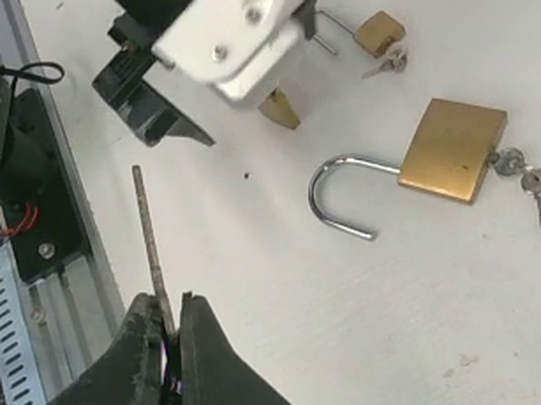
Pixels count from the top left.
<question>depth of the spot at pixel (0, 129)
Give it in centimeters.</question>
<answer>about 52.0 cm</answer>
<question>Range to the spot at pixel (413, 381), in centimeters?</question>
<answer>about 43.9 cm</answer>
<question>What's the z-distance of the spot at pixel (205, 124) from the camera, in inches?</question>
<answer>about 22.6 in</answer>
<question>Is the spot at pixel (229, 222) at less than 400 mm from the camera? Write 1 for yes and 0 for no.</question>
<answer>0</answer>
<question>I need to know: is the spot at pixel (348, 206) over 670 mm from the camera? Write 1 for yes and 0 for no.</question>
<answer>0</answer>
